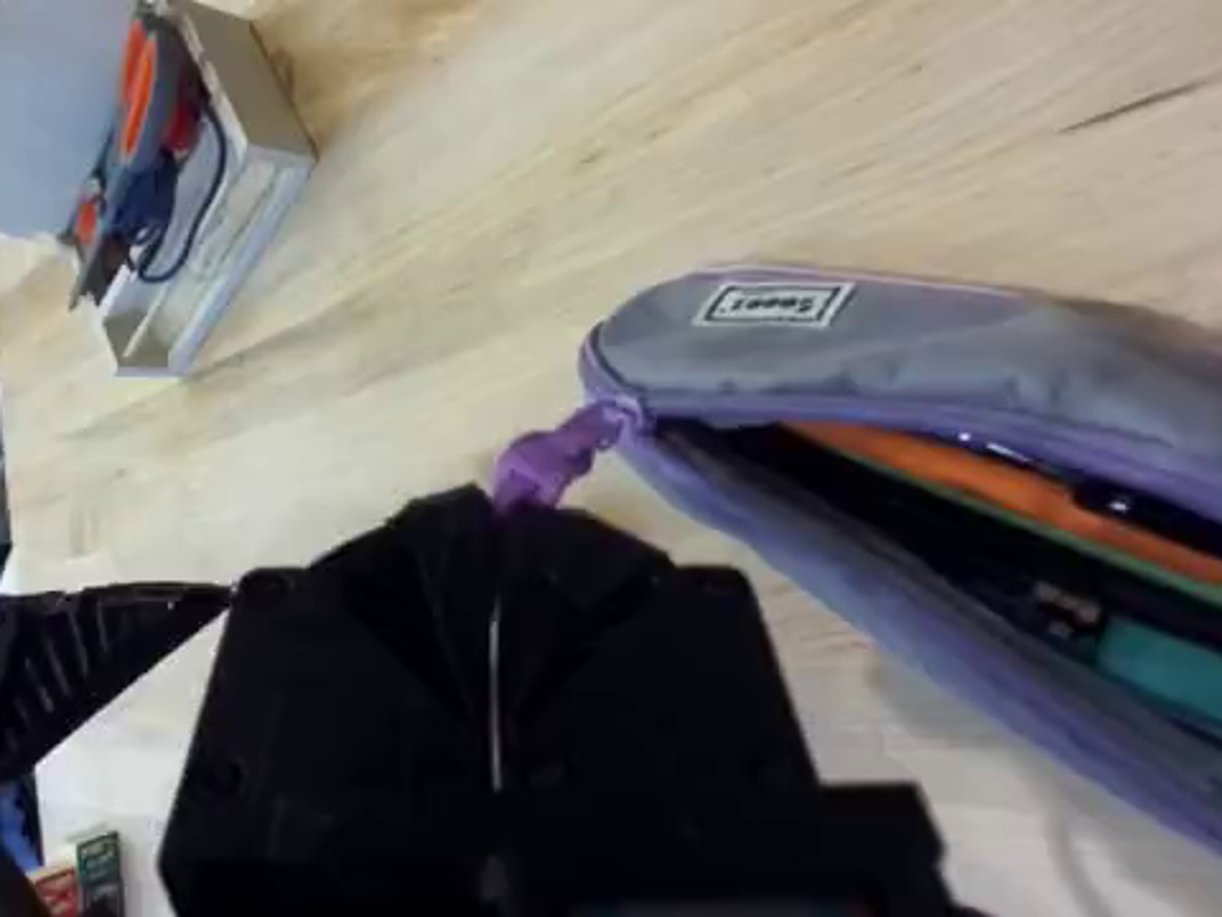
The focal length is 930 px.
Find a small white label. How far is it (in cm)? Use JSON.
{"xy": [747, 304], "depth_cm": 25.3}
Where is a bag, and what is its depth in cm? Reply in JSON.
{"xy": [1088, 383], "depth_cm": 19.9}
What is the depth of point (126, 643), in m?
0.281
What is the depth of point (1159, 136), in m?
0.237
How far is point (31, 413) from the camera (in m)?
0.736
